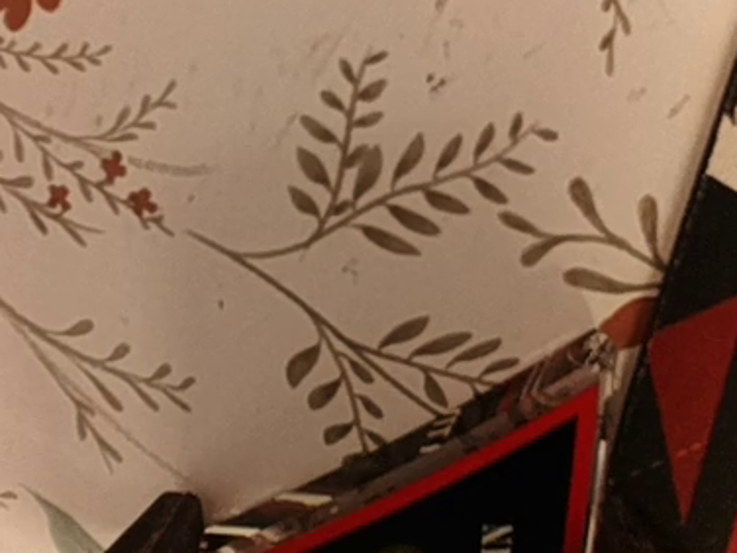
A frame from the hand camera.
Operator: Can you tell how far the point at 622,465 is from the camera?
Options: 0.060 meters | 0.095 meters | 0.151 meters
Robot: 0.095 meters
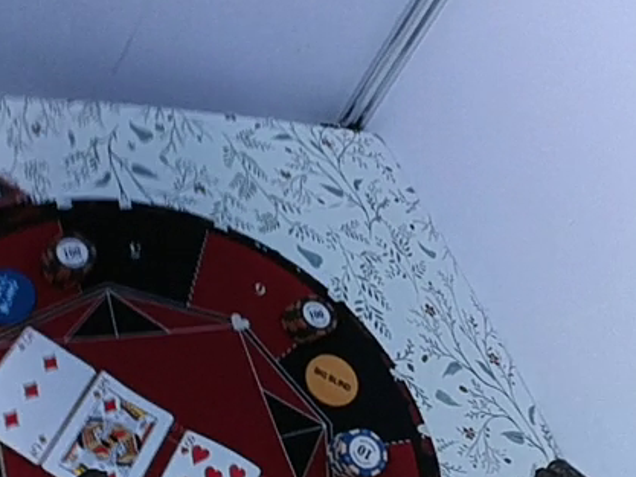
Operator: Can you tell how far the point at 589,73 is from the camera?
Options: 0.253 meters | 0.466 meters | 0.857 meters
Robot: 0.466 meters
